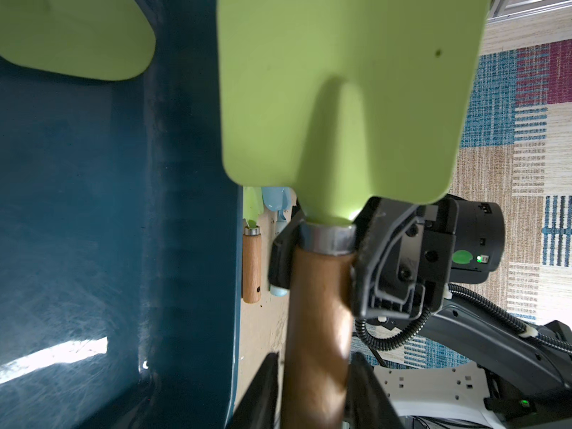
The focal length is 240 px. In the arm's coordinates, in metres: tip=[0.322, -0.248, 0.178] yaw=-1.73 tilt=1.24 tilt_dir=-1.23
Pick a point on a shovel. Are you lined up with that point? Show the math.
Shovel: at (340, 93)
Where the gripper would land if lowered straight down: (88, 293)
Error right in the picture ≈ -0.032 m, ignoring height (the point only appears right of the landing spot because of the viewpoint)
Error up in the picture ≈ 0.077 m
Picture right, in the arm's axes = (cos(yaw), sin(yaw)) = (cos(-1.73), sin(-1.73)) = (-0.159, -0.987)
Picture up, in the arm's axes = (-sin(yaw), cos(yaw)) = (0.987, -0.159)
Move = error right * picture right + error up * picture up = -0.032 * (-0.159, -0.987) + 0.077 * (0.987, -0.159) = (0.081, 0.019) m
New position = tip + move = (0.322, -0.248) + (0.081, 0.019) = (0.403, -0.229) m
Distance to move = sqrt(0.081^2 + 0.019^2) = 0.083 m
Lined up (within 0.02 m)? 0.083 >= 0.02, so no
